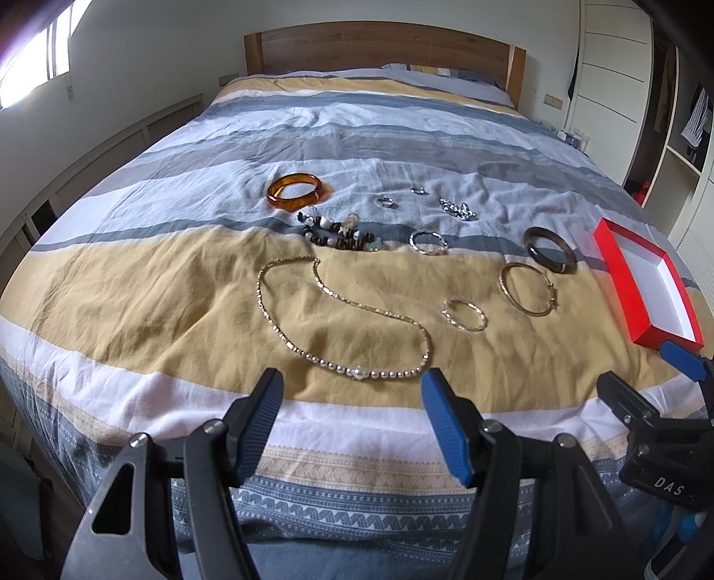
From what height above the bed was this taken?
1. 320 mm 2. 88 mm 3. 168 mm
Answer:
3. 168 mm
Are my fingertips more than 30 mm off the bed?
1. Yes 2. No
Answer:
1. Yes
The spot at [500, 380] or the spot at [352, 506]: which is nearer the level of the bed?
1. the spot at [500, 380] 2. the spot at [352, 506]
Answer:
1. the spot at [500, 380]
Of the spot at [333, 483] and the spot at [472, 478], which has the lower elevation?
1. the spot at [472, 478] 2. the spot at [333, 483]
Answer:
2. the spot at [333, 483]
